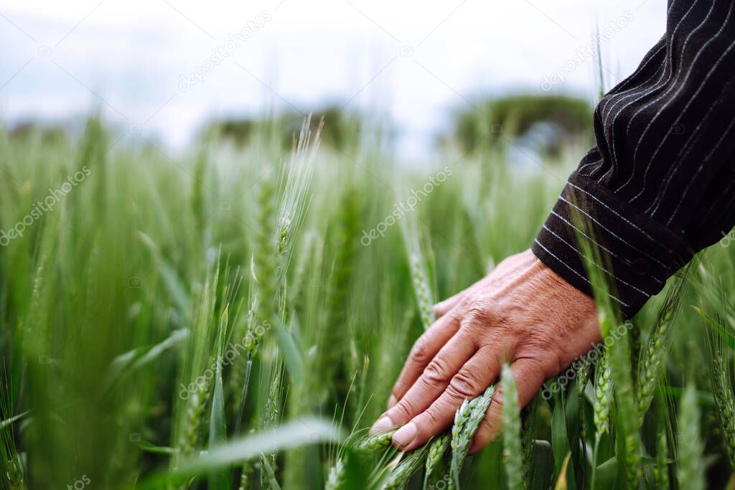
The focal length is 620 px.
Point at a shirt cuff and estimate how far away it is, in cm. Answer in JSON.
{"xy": [614, 241], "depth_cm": 43.8}
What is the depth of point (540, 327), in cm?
44.3
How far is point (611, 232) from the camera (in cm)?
43.9
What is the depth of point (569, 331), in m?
0.44
